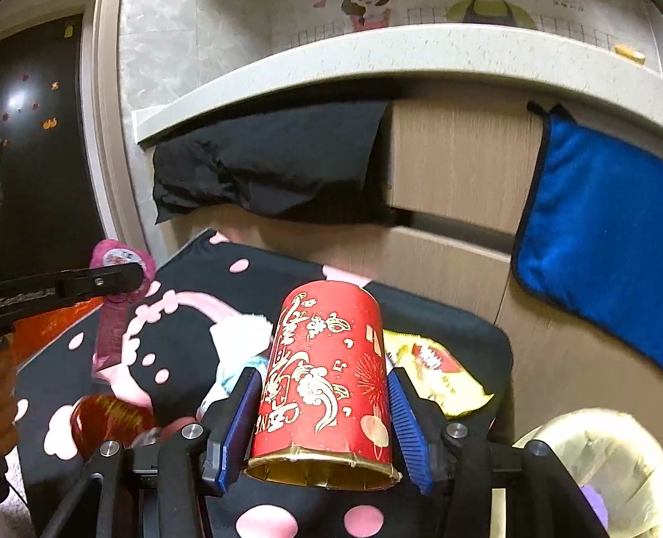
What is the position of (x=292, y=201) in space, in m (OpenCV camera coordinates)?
(-0.049, -0.089, 0.373)

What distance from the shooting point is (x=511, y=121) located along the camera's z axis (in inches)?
8.50

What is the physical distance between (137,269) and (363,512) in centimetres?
23.0

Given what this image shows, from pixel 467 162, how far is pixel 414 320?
18.3 cm

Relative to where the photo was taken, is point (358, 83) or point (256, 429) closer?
point (256, 429)

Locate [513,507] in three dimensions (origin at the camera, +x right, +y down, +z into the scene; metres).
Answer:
(0.051, 0.062, 0.048)

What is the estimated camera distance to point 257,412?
3.71 inches

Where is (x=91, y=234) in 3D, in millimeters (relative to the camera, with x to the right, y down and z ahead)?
(-1697, -295, 1573)

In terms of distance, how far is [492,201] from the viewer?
261 mm

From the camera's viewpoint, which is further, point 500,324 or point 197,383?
point 500,324

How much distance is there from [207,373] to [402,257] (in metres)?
0.265

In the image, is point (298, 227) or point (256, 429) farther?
point (298, 227)

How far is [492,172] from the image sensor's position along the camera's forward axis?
25.0cm

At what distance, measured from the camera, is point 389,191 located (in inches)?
13.07

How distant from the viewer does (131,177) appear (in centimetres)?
70.1

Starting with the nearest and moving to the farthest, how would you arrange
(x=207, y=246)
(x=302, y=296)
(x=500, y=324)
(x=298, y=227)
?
(x=302, y=296)
(x=500, y=324)
(x=298, y=227)
(x=207, y=246)

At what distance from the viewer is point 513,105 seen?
0.208 metres

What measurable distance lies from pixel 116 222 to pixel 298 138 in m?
0.746

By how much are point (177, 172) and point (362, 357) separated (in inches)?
24.84

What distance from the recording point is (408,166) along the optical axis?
0.305 meters

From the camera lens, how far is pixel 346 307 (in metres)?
0.122

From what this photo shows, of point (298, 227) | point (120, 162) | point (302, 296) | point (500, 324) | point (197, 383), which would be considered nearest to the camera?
point (302, 296)

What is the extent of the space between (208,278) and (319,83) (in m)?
0.349
